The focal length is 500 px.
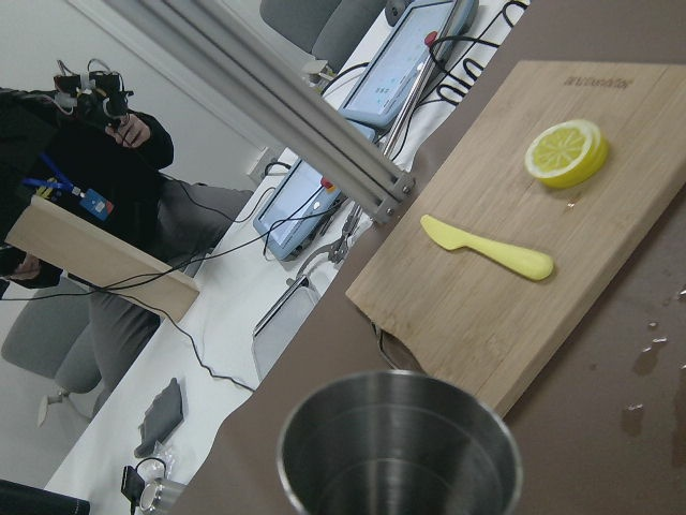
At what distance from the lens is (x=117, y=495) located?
96.4 cm

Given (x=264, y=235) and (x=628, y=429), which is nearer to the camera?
(x=628, y=429)

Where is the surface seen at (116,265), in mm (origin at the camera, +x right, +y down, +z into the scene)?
(-495, 11, 1086)

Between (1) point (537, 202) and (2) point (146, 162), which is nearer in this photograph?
(1) point (537, 202)

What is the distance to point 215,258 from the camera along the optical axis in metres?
1.217

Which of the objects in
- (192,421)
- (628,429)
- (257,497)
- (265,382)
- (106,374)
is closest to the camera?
(628,429)

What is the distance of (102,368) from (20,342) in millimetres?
1008

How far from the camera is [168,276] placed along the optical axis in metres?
1.135

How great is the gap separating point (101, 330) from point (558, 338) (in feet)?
4.281

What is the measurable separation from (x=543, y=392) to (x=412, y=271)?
0.591 feet

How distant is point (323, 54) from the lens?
5.990ft

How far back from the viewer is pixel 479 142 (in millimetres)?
531

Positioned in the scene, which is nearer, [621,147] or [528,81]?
[621,147]

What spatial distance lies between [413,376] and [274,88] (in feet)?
1.165

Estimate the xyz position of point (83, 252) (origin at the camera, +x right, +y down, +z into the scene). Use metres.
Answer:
(-0.549, -0.017, 1.050)

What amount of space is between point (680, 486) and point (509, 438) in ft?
0.516

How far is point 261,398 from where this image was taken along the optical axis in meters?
0.606

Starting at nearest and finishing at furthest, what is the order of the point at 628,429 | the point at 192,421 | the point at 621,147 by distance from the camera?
the point at 628,429 → the point at 621,147 → the point at 192,421

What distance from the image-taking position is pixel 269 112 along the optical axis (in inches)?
19.35

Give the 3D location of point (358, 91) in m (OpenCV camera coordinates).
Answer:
(0.031, -0.350, 1.034)

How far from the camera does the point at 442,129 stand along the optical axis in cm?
61.1

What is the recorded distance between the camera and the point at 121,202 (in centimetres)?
140.8

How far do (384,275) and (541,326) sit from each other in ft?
0.633
